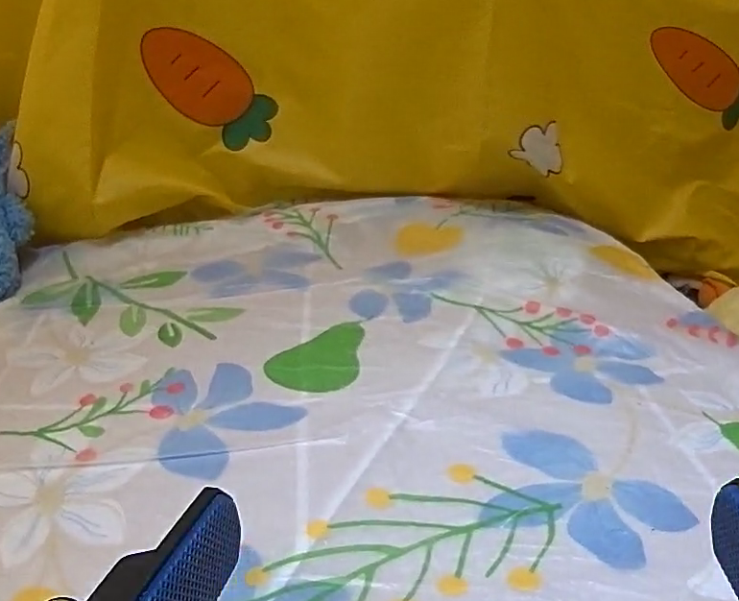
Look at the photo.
> Compute the depth of the spot at (251, 131) in camera coordinates. Roughly is fine.
about 23 in
> Any idea how far the spot at (45, 543) is from the spot at (251, 131)? Roughly is fine.
about 18 in
> Judging by depth only, is the spot at (45, 543) nearer to the viewer than the spot at (248, 121)?
yes
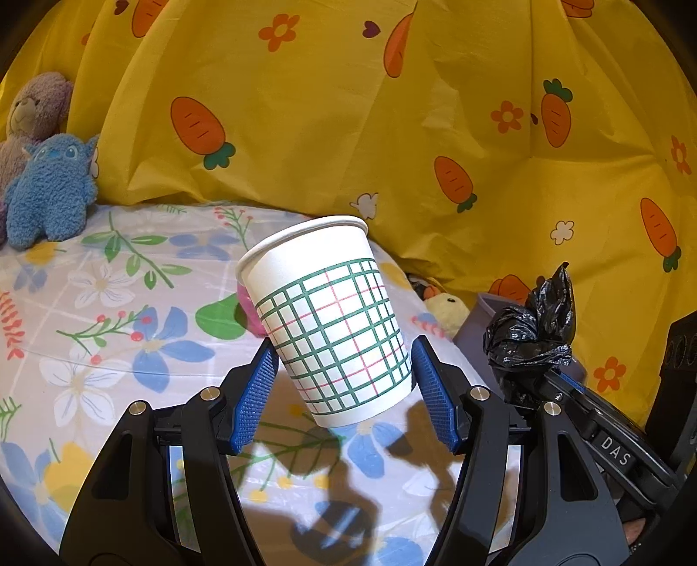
> Compute the depth of the spot at (483, 396) in camera coordinates. Roughly is fine.
about 3 in
> Any idea how far the spot at (239, 378) is from the spot at (483, 396)? Roughly is fine.
about 3 in
> Judging by depth only, is the spot at (438, 460) nearer to the viewer than the spot at (239, 378)?
no
